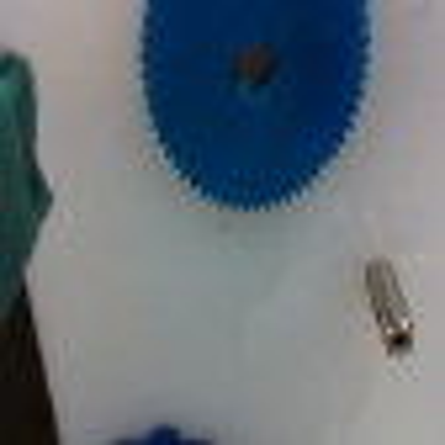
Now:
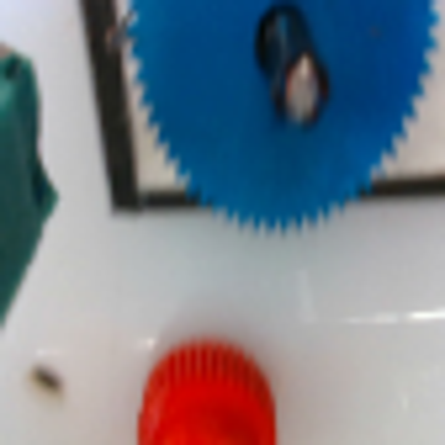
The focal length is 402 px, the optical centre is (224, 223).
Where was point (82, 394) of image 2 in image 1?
out of view
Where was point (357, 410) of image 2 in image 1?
out of view
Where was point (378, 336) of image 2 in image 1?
out of view
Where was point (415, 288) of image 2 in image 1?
out of view
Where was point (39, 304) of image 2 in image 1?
out of view
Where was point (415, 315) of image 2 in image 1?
out of view
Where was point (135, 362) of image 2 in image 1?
out of view
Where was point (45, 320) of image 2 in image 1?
out of view
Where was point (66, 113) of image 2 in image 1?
out of view
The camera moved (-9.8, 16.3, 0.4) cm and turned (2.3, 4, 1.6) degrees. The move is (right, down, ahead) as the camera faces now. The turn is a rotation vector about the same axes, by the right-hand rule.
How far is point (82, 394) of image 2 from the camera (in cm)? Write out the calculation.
Same point in image 1: out of view, so can't triangulate
Depth by eye ~ 37.1 cm
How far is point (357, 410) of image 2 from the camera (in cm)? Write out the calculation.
Same point in image 1: out of view, so can't triangulate
Depth by eye ~ 36.2 cm
